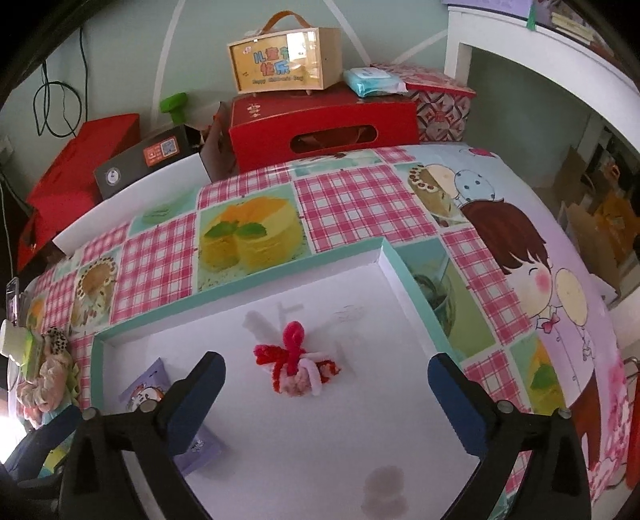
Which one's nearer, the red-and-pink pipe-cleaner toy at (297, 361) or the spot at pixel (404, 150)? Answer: The red-and-pink pipe-cleaner toy at (297, 361), I think.
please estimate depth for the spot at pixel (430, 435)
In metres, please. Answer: It's 0.132 m away.
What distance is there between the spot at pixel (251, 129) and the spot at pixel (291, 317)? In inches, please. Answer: My estimate is 12.0 in.
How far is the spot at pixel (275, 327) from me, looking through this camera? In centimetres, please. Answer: Its depth is about 18.2 cm.
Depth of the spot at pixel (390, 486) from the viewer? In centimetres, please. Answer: About 11.6 cm.
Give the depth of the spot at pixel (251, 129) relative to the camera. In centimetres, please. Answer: Roughly 31.4 cm.
